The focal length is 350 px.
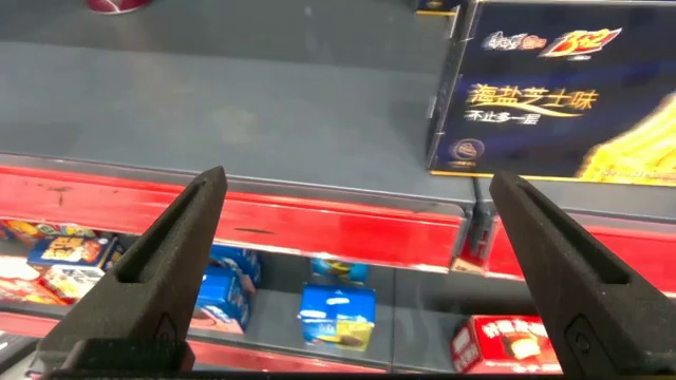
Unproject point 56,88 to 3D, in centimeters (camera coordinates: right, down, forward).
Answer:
(-23.3, -8.4, 28.5)

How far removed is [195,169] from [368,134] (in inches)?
4.65

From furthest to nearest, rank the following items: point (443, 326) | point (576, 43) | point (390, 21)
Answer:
point (443, 326) → point (390, 21) → point (576, 43)

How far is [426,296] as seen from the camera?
0.540 meters

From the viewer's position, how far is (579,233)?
8.8 cm

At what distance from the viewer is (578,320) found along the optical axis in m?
0.078

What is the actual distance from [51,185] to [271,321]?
14.58 inches

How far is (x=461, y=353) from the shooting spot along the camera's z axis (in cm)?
46.4

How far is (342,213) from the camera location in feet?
0.692

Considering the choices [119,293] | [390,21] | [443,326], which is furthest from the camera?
[443,326]

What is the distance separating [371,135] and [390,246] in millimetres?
78

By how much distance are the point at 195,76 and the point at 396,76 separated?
6.70 inches

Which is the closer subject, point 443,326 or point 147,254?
point 147,254

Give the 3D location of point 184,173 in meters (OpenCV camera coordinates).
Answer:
(-0.098, -0.010, 0.223)

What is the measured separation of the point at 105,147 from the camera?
23.9cm

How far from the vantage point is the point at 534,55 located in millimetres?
155

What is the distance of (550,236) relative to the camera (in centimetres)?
8.9

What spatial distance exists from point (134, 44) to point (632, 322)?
0.396 metres

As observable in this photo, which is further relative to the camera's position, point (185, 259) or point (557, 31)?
point (557, 31)

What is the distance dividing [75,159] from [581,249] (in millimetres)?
280

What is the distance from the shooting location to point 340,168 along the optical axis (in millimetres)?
222

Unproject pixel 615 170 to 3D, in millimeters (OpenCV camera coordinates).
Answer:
(160, -11, 195)

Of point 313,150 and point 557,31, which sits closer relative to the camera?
point 557,31
